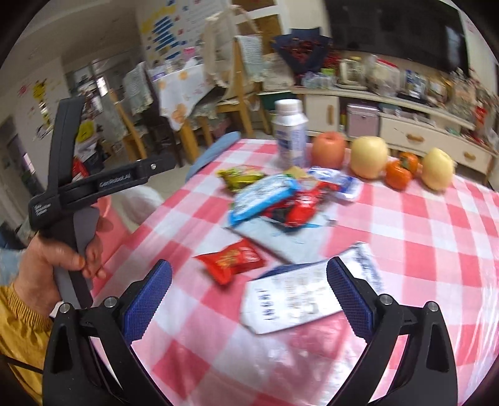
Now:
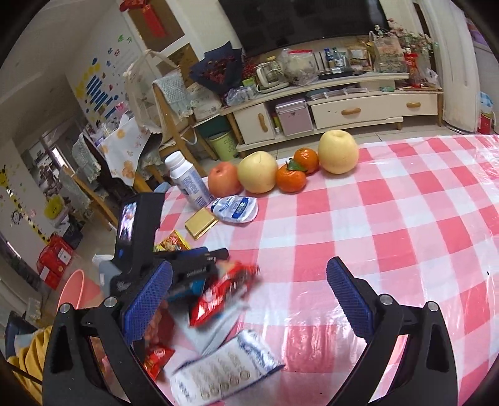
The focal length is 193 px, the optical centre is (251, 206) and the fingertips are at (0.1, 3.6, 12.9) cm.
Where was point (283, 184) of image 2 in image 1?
[393, 178]
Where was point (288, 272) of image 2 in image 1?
[400, 265]
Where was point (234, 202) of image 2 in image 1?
[339, 176]
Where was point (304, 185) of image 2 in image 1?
[406, 186]
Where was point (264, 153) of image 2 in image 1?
[384, 140]
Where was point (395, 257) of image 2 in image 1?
[472, 276]
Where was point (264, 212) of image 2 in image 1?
[370, 198]
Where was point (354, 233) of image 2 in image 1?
[447, 246]
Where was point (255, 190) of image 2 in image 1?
[363, 172]
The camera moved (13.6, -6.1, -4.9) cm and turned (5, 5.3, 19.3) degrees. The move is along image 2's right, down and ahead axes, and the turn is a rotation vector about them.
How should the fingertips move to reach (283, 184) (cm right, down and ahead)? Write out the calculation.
In image 1: (393, 178)
Lens distortion: too large to triangulate
Estimated depth ≈ 34.0 cm
Right of the camera ≈ 5.9 cm
Down from the camera ≈ -3.9 cm
From the fingertips = (right, down, depth) − fingertips = (5.9, -3.9, 34.0) − (0.1, 3.6, 12.9) = (5.8, -7.5, 21.1) cm
Would the fingertips close on that exact spot? no
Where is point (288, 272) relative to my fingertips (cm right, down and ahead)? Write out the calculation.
In image 1: (400, 265)
Lens distortion: too large to triangulate
Estimated depth ≈ 23.9 cm
Right of the camera ≈ 4.9 cm
Down from the camera ≈ 8.7 cm
From the fingertips = (right, down, depth) − fingertips = (4.9, 8.7, 23.9) − (0.1, 3.6, 12.9) = (4.8, 5.1, 11.0) cm
Would the fingertips close on that exact spot? no
